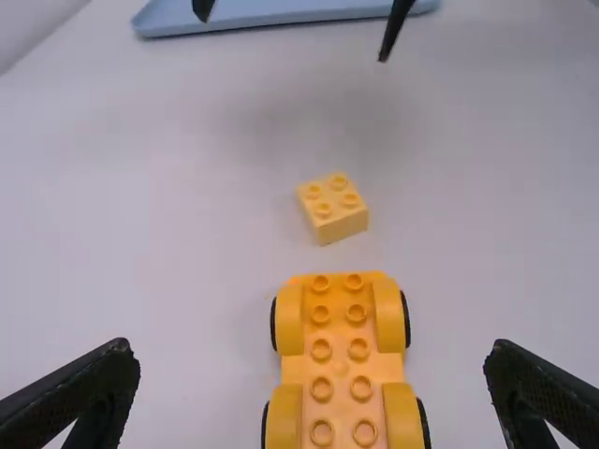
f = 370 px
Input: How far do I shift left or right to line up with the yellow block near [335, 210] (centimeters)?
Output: right 1.5
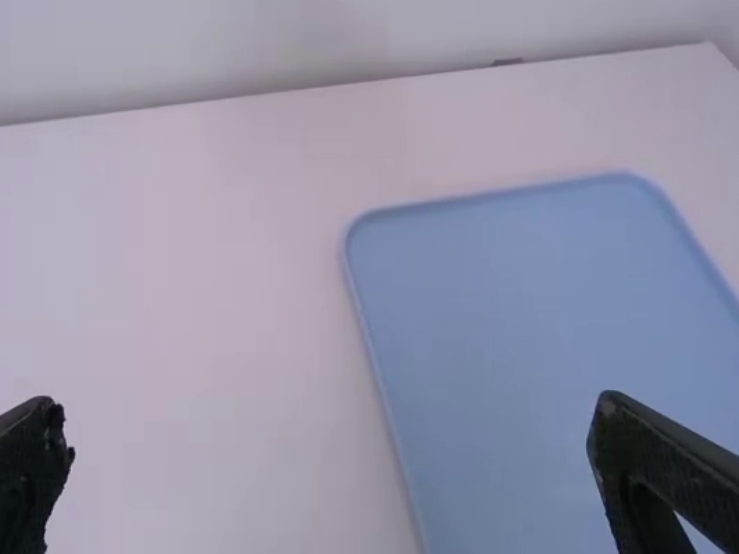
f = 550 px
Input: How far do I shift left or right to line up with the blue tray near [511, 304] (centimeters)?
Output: right 13.0
